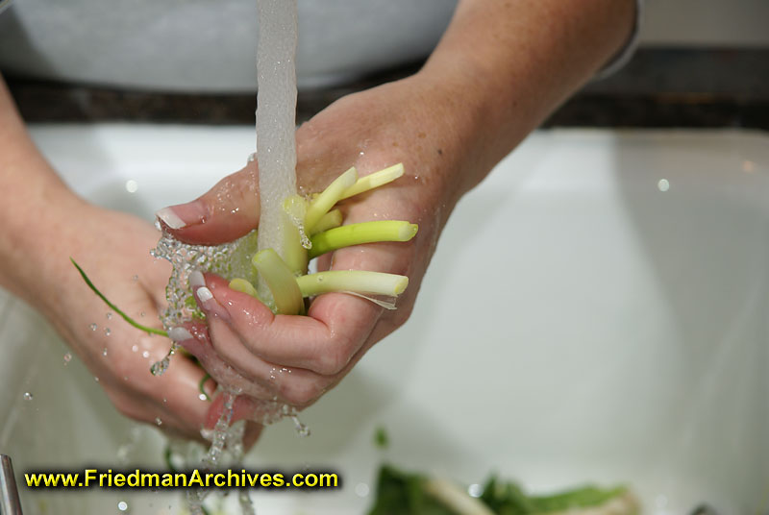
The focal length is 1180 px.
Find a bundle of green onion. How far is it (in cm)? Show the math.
Pixel: (322, 242)
Endpoints: (259, 298), (403, 171)
Size in pixels = sqrt((403 - 259)**2 + (298 - 171)**2) = 192 px
Physical size ~ 7.6 cm
Distance from the camera = focal length * physical size / size in pixels = 1180 * 7.6 / 192 = 46.7 cm
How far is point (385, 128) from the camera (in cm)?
50.6
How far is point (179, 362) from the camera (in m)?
0.546
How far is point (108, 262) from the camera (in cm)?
56.3
